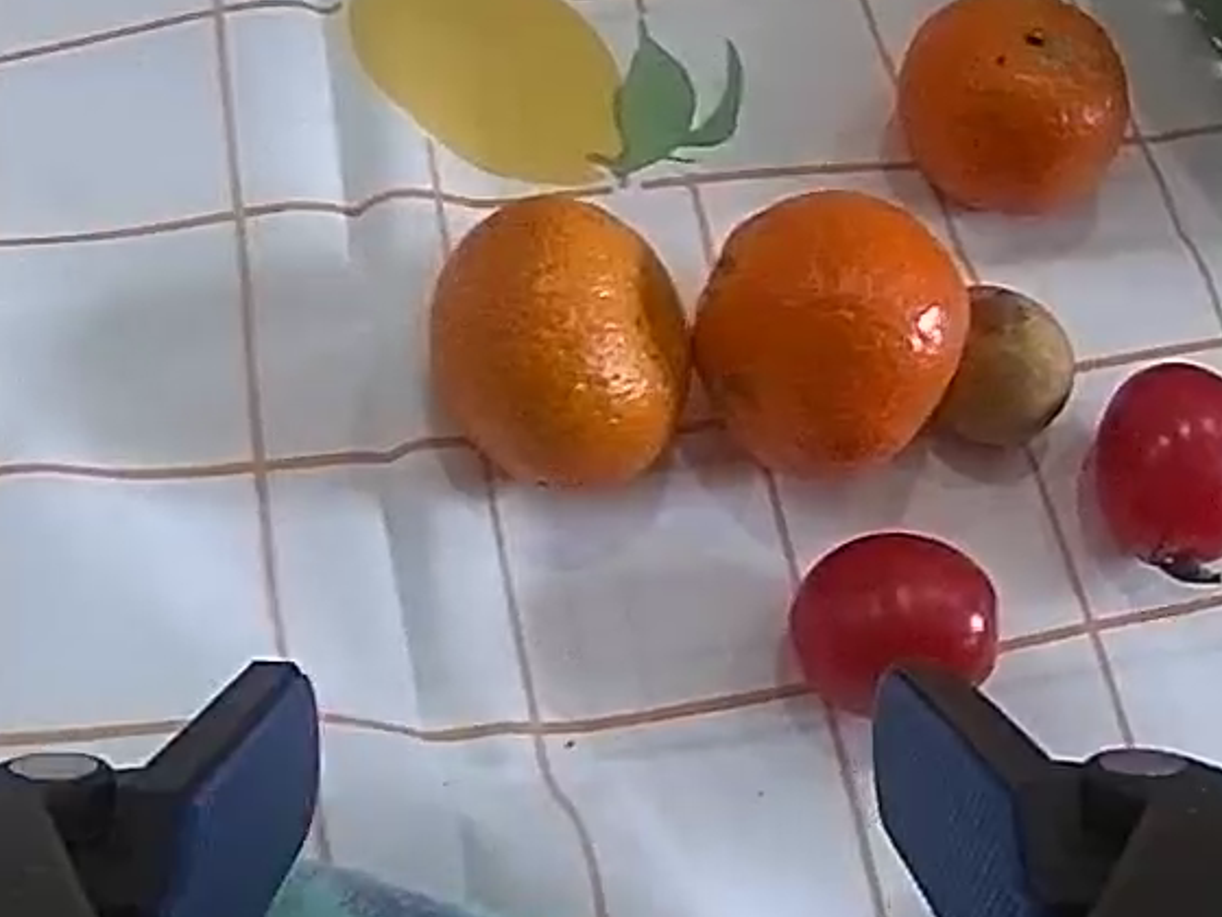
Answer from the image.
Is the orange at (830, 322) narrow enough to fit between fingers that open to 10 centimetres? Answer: Yes
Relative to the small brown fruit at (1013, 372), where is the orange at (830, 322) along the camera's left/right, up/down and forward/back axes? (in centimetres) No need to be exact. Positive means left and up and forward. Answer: [+3, +1, -2]
